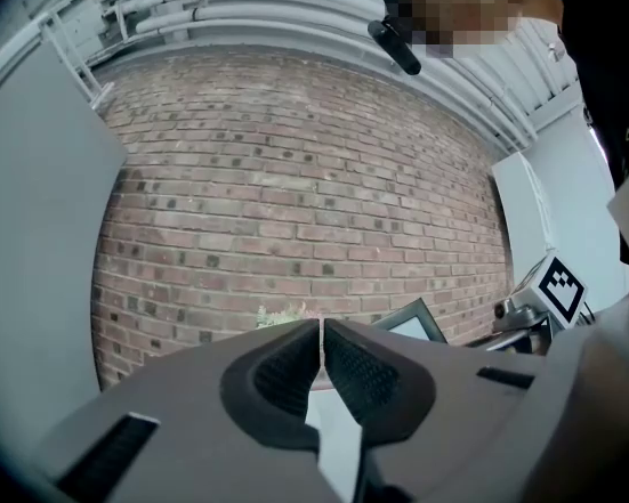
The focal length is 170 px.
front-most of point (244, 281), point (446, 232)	Point (244, 281).
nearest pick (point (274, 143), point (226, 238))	Point (226, 238).
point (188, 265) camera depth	490 millimetres.
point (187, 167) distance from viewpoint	524 millimetres.
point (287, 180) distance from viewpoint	595 millimetres.
